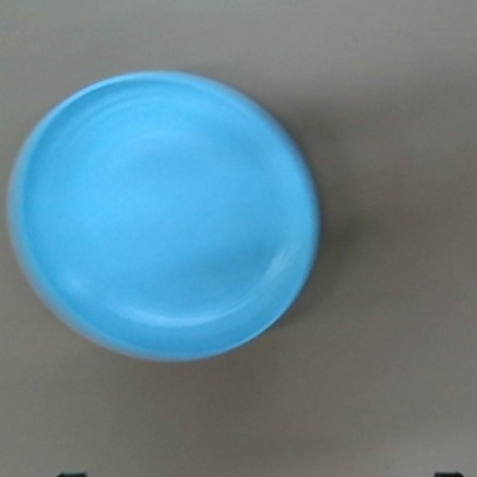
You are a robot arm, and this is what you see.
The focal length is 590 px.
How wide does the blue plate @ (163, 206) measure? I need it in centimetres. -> 20.0 cm wide.
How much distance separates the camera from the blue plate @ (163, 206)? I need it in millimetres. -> I'd say 397 mm.
